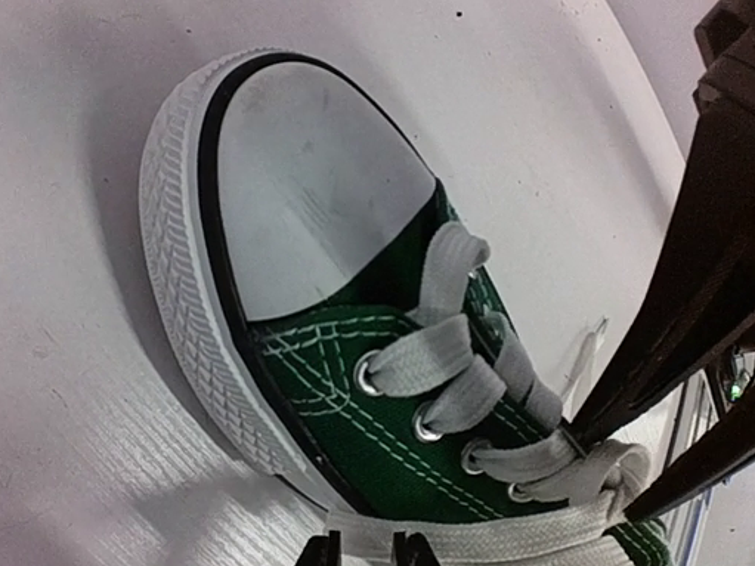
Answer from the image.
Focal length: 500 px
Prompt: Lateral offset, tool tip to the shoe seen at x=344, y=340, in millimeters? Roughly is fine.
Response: left 6mm

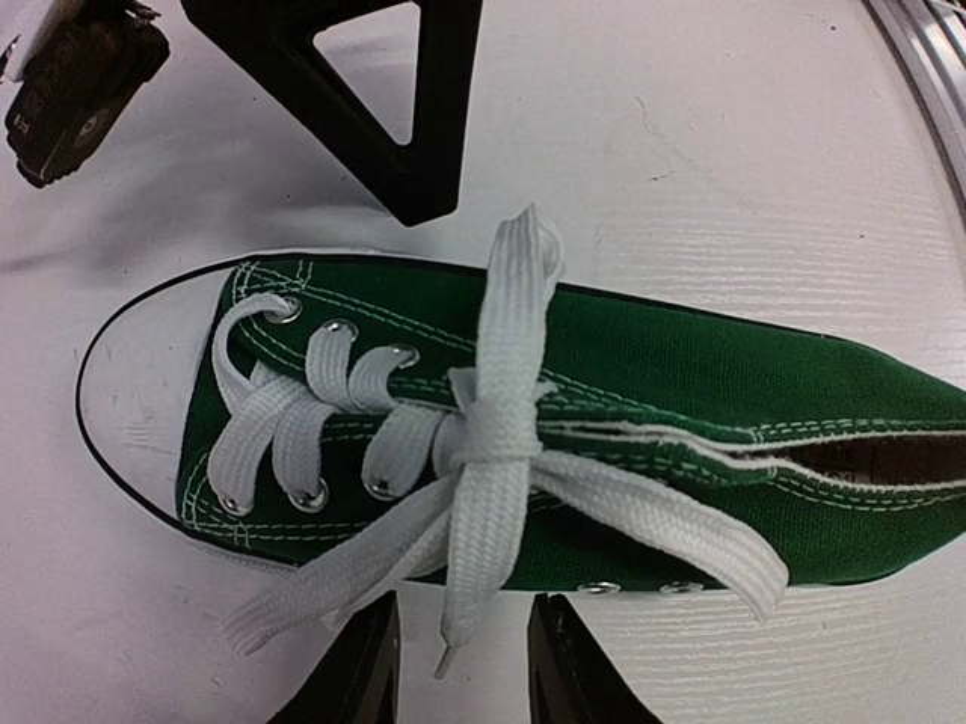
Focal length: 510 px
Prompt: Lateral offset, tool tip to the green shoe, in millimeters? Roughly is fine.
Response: left 12mm

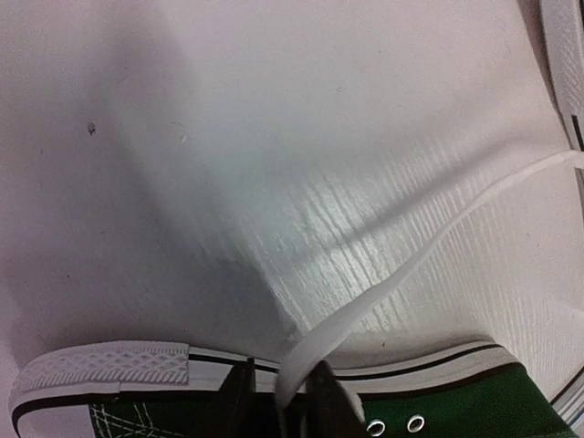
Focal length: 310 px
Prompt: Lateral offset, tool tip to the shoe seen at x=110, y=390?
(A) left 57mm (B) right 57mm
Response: A

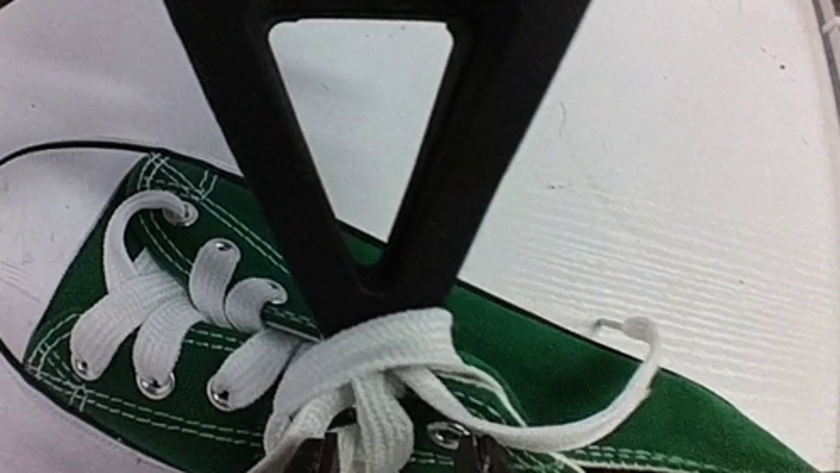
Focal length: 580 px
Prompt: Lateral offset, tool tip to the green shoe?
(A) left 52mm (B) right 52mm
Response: A

